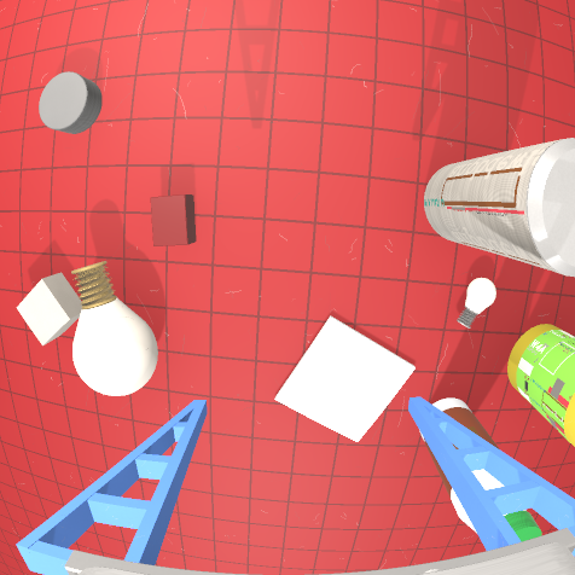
Is the separation between the bulb at pixel (x=477, y=300) and the tool tip below 5 inches? Answer: no
Is the separation between the cylinder at pixel (x=70, y=103) and the tool tip below 7 inches? Answer: no
Is the separation between the bulb at pixel (x=110, y=338) and the tool tip below 10 inches? Answer: yes
Is the separation between the block at pixel (x=51, y=308) and the tool tip below 20 inches? Answer: yes
Is the separation between the can at pixel (x=533, y=205) and the tool tip below 10 inches? Answer: yes
Is the separation between the tile at pixel (x=344, y=381) and the tool tip below 2 inches? Answer: no
